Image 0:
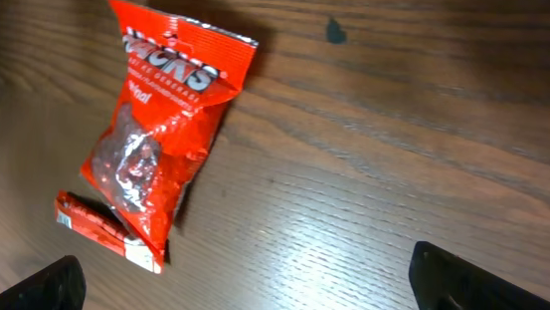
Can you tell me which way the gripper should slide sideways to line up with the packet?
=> left
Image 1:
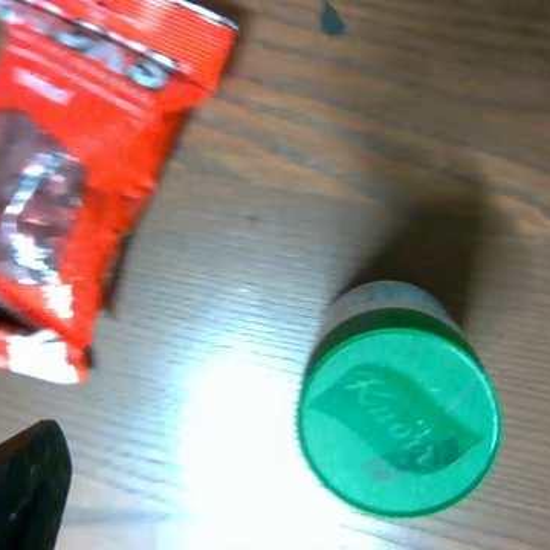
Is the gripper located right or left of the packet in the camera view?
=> right
